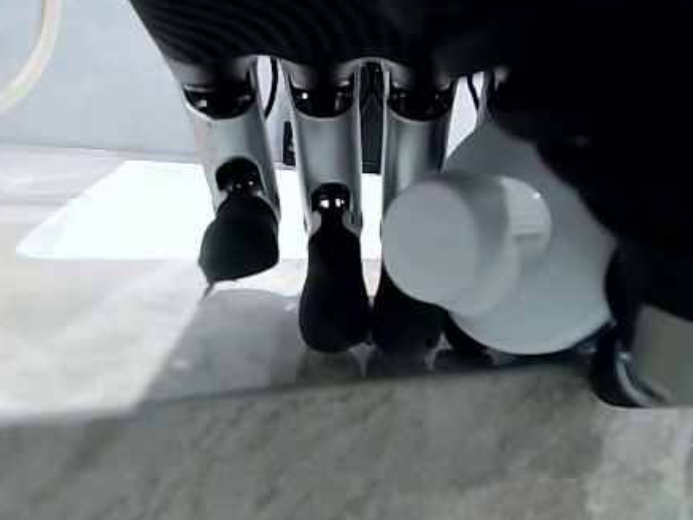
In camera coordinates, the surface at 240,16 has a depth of 3.2 inches.
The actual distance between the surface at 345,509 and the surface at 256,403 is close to 1.3 inches.
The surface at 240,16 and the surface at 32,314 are 3.6 inches apart.
